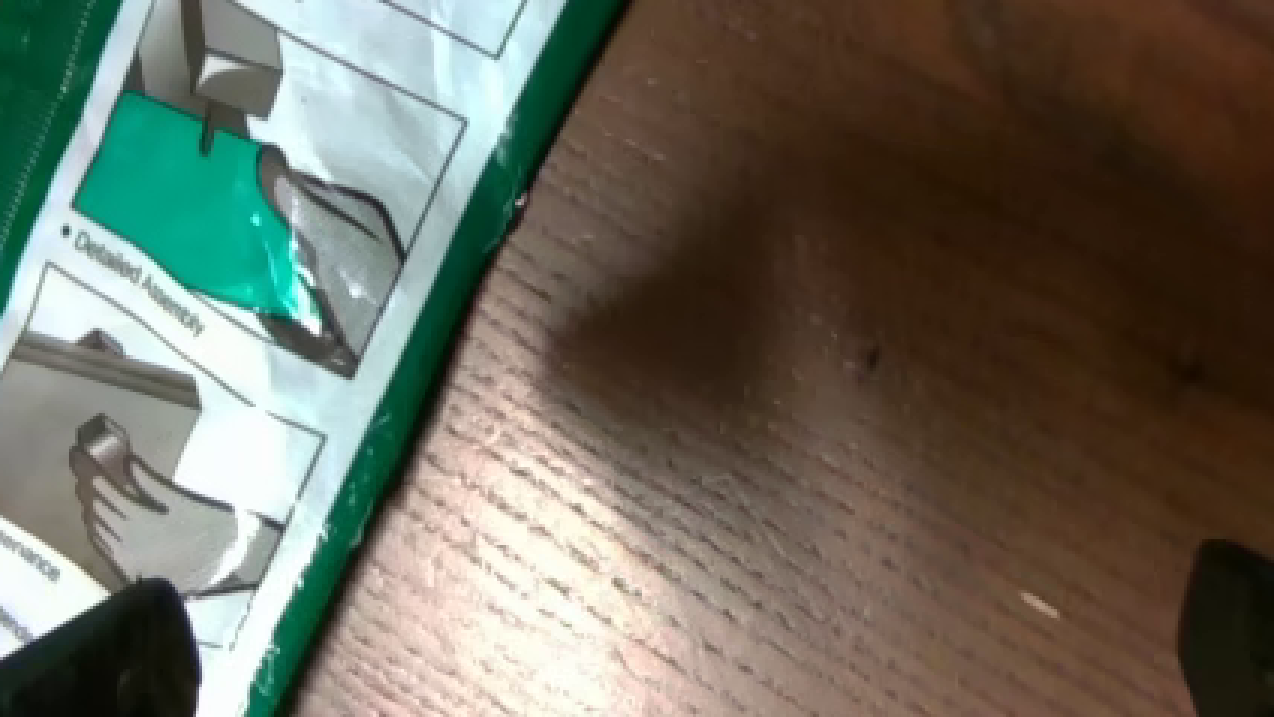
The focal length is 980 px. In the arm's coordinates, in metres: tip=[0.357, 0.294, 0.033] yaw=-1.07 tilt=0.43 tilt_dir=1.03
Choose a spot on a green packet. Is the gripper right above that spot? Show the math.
Green packet: at (173, 7)
Spot straight below the gripper: (730, 524)
Error right in the picture ≈ -0.073 m
Error up in the picture ≈ 0.071 m
Picture right, in the arm's axes = (cos(yaw), sin(yaw)) = (cos(-1.07), sin(-1.07)) = (0.480, -0.877)
Picture up, in the arm's axes = (-sin(yaw), cos(yaw)) = (0.877, 0.480)
Move = error right × picture right + error up × picture up = -0.073 × (0.480, -0.877) + 0.071 × (0.877, 0.480) = (0.027, 0.098) m
Goal = tip + move = (0.357, 0.294) + (0.027, 0.098) = (0.384, 0.392) m
Distance to move = √(0.027² + 0.098²) = 0.102 m
Lined up (within 0.02 m)? 0.102 ≥ 0.02, so no
